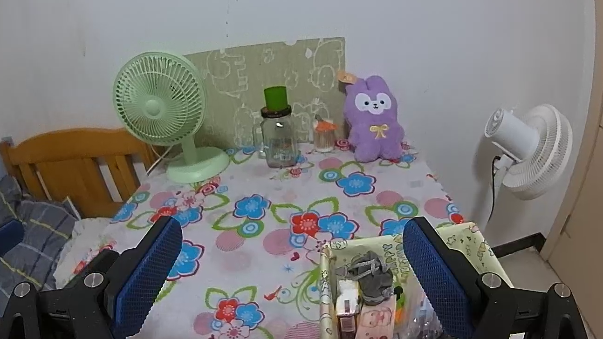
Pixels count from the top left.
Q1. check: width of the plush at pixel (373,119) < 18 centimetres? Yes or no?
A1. Yes.

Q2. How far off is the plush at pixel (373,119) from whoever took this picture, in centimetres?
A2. 65.2 centimetres.

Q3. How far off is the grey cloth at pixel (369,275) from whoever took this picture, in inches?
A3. 10.2 inches.

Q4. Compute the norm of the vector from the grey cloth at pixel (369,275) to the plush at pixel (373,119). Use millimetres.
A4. 450 millimetres.

